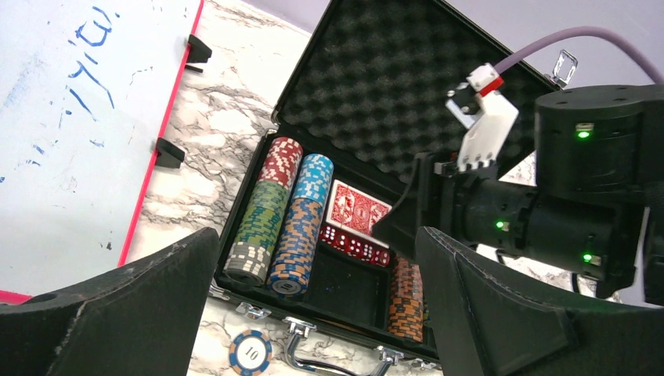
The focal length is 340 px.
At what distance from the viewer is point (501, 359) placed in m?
0.08

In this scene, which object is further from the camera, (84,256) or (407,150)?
(407,150)

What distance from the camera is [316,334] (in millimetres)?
354

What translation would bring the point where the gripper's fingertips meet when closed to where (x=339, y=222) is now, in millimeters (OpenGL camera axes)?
(13, -17, -257)

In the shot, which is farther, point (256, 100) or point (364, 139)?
point (256, 100)

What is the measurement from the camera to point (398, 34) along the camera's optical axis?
0.34 metres

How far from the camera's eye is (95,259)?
258 millimetres

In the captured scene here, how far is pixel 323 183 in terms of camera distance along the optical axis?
39.4cm

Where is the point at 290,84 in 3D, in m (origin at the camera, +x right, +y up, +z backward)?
(-0.050, 0.121, -0.380)

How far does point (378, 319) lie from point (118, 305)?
341 mm

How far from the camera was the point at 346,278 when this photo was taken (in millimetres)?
395

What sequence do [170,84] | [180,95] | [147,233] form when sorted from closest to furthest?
[147,233], [170,84], [180,95]

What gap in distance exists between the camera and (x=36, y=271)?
0.21 meters

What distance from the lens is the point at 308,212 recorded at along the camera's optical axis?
36.5cm

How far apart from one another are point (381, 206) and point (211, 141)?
0.755 ft

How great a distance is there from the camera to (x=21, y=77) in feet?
0.71

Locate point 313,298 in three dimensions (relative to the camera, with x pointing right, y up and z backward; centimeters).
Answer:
(-2.3, -11.4, -36.3)

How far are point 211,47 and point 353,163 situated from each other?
0.859 feet

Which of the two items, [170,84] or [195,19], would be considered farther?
[195,19]

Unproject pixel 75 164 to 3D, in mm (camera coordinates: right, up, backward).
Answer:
(-191, 20, -247)

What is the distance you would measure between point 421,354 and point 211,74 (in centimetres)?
43.1

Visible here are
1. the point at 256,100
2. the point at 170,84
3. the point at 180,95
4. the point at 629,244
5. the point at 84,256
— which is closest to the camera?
the point at 629,244

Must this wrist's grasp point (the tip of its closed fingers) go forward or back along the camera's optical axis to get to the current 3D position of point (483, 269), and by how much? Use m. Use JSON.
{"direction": "back", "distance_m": 0.054}

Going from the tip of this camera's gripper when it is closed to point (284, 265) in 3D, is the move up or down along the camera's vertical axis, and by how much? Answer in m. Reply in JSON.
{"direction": "down", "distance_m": 0.052}

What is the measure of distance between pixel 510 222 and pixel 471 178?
5.1cm

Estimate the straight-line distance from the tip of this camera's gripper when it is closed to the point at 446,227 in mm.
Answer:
167

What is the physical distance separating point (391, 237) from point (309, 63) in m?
0.21
